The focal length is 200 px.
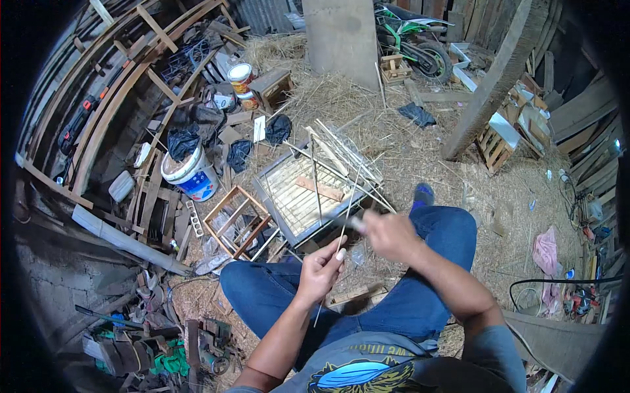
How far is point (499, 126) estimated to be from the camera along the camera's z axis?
709mm

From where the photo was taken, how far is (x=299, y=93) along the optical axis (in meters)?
1.275

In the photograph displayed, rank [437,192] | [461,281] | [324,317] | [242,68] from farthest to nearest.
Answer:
[242,68] > [437,192] > [324,317] > [461,281]

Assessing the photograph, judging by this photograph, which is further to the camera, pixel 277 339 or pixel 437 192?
pixel 437 192

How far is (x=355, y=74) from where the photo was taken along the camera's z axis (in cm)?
122.6

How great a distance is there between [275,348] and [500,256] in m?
1.137

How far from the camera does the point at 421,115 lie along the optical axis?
110.5 cm

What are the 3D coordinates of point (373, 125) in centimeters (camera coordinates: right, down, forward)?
(31.3, -47.7, 116.9)

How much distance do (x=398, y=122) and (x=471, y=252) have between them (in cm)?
98.6

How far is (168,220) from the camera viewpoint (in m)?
1.096

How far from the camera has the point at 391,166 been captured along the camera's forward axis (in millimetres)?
1080

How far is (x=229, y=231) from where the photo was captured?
3.469 feet

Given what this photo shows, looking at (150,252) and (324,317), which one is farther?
(150,252)

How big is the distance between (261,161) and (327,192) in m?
0.660

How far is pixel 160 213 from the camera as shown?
1.073 metres

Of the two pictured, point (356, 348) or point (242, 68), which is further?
point (242, 68)

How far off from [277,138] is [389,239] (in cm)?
108.3

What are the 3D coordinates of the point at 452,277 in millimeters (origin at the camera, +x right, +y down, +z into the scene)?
(243, 141, 302)

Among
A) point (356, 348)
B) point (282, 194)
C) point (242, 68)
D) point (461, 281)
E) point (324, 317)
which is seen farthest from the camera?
point (242, 68)

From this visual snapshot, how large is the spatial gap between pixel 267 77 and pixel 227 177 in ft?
2.381

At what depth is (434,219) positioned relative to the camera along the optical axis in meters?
0.571

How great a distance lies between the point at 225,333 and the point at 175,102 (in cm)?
145.5

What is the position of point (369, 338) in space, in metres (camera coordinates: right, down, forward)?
(0.109, 0.319, 0.387)
